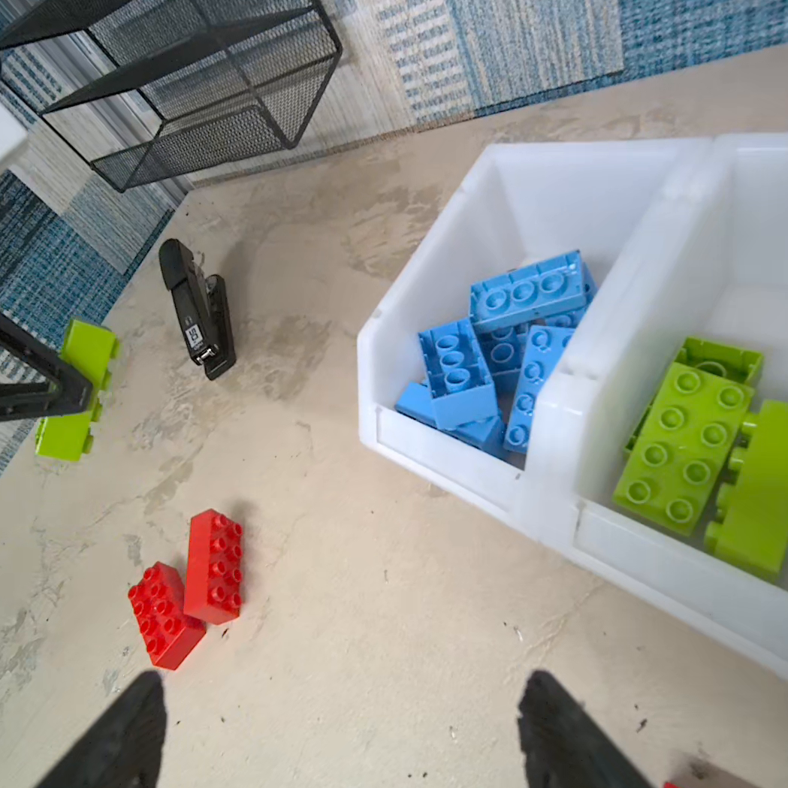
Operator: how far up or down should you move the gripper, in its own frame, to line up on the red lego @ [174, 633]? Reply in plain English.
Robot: For the arm to point straight at the red lego @ [174, 633], its up/down shift in the gripper frame is 7.0 inches down.
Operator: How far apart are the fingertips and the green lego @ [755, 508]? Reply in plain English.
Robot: It measures 7.2 inches.
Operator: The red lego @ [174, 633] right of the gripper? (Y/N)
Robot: N
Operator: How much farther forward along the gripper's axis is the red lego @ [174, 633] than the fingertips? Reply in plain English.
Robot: I'd say 6.8 inches.
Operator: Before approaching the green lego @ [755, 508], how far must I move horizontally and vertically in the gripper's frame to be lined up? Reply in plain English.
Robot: The gripper should go 6.2 inches right and 1.1 inches down.
